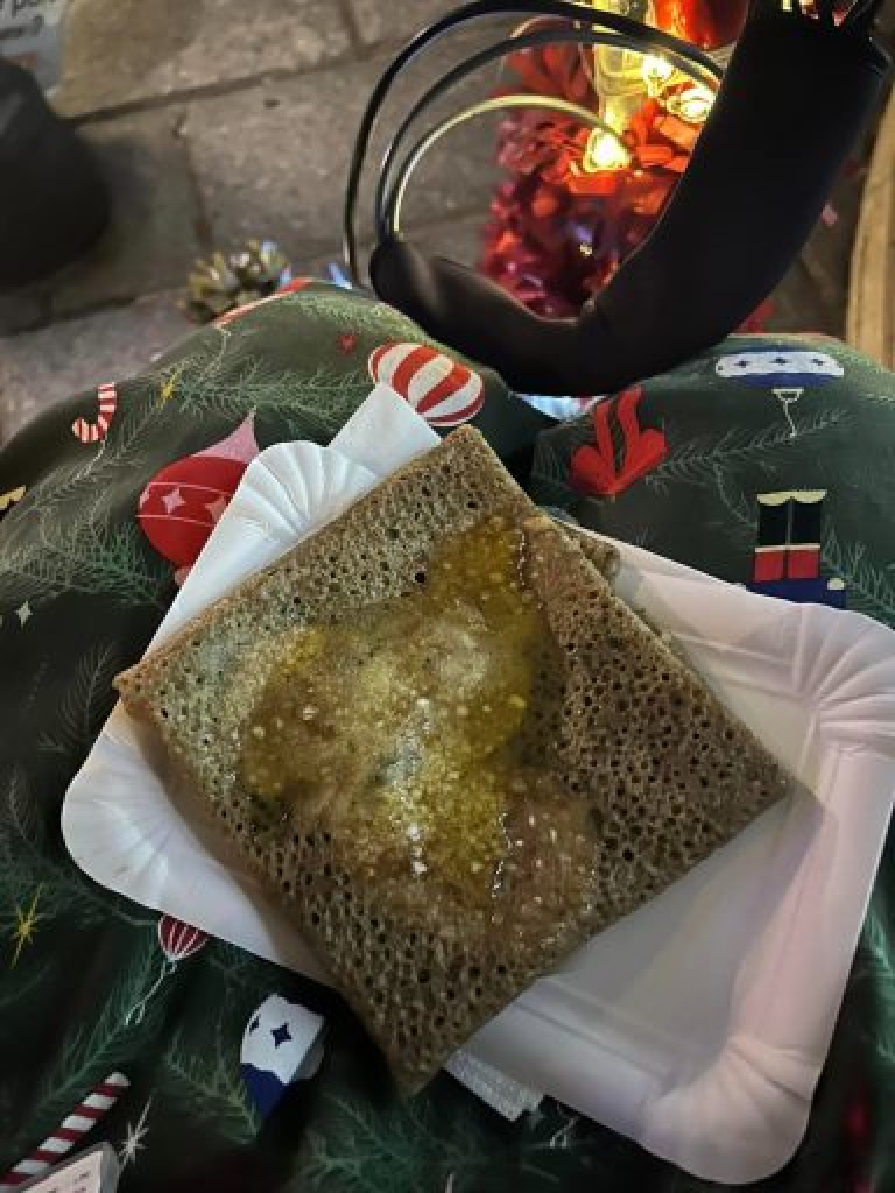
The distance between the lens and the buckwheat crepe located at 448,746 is 56.9 cm.
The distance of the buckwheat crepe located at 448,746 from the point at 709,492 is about 13.3 cm.
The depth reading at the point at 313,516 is 62.0 cm.
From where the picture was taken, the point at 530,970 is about 54.9 cm away.
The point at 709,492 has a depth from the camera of 62.5 cm.
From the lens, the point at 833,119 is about 56.5 cm away.
